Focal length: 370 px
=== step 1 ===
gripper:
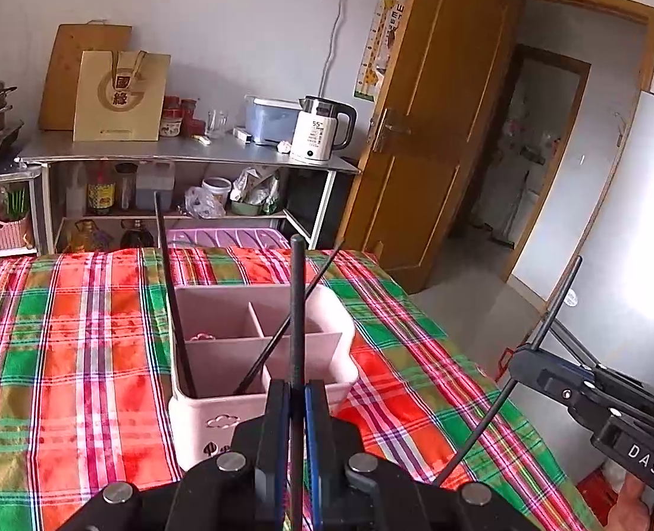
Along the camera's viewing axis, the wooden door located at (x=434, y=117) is 147cm out.
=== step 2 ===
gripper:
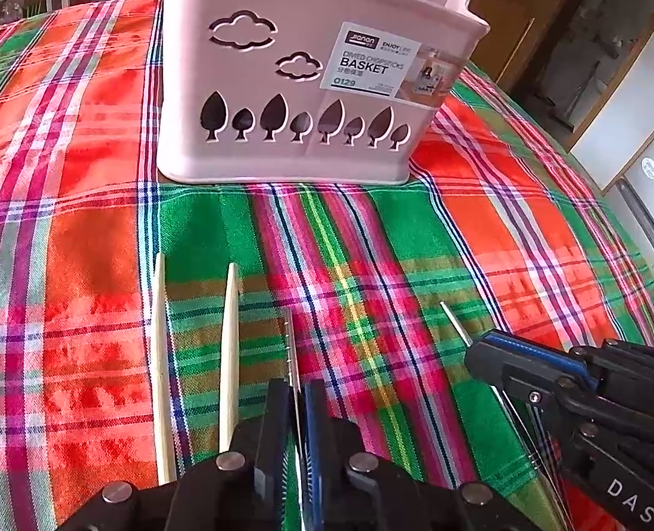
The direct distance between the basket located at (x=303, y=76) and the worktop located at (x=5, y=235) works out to 15cm.
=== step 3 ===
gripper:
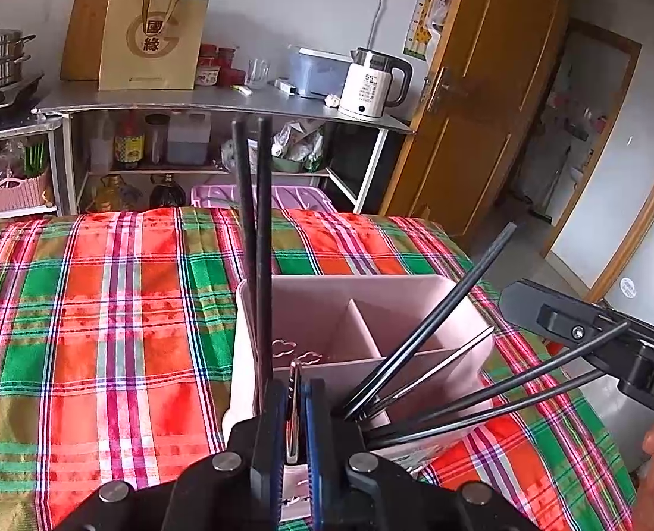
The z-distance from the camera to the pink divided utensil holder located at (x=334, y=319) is 23cm.
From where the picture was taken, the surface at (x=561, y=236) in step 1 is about 243cm away.
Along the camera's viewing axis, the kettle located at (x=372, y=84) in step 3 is 106cm out.
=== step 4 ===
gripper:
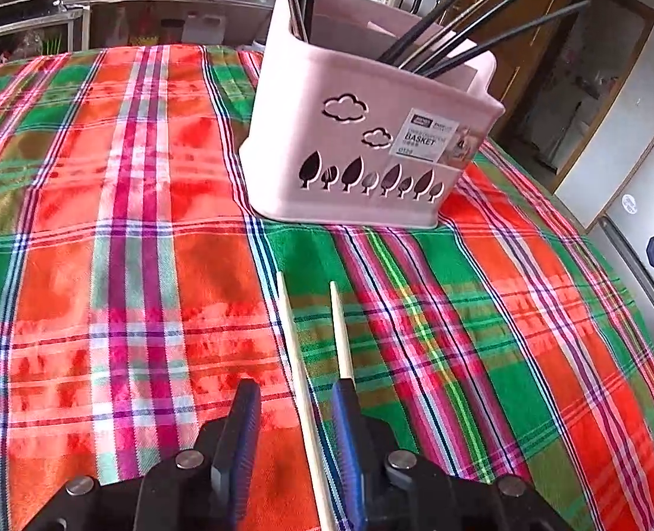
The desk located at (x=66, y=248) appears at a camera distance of 16cm.
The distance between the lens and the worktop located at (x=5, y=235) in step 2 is 12cm.
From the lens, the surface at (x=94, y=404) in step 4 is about 11cm away.
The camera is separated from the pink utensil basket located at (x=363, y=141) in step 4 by 20cm.
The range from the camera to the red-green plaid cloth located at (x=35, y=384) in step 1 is 28cm.
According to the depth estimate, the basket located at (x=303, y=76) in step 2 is 14cm from the camera.
